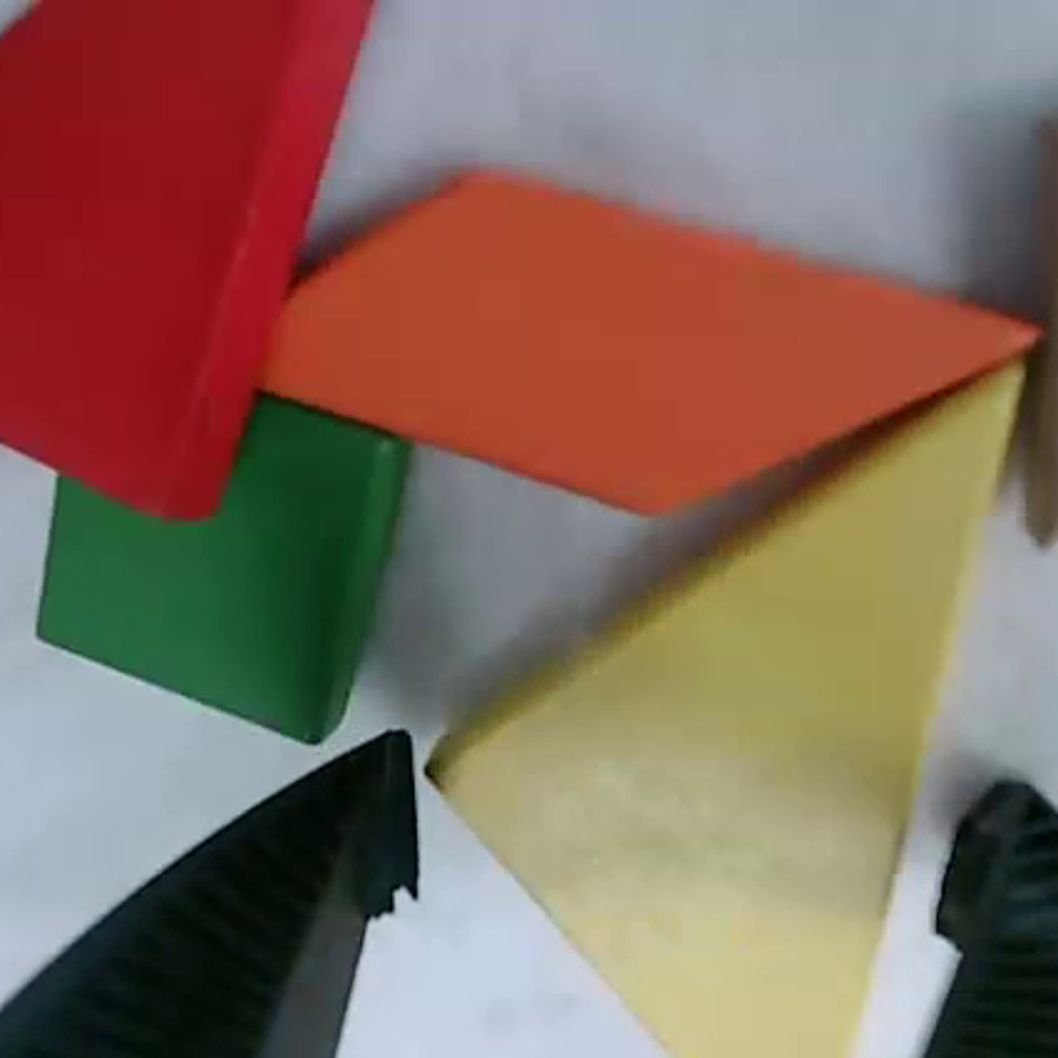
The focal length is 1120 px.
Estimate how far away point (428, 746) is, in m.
0.13
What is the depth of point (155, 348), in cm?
10.0
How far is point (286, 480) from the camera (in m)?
0.11
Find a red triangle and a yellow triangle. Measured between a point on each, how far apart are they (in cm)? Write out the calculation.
Red triangle: at (55, 254), depth ≈ 10.1 cm
Yellow triangle: at (696, 793), depth ≈ 11.2 cm
Offset in the image plane ≈ 7.8 cm
Depth offset = 11.2 − 10.1 = 1.1 cm
Straight-line distance = √(offset in the image plane² + depth offset²) = √(7.8² + 1.1²) = 7.9 cm
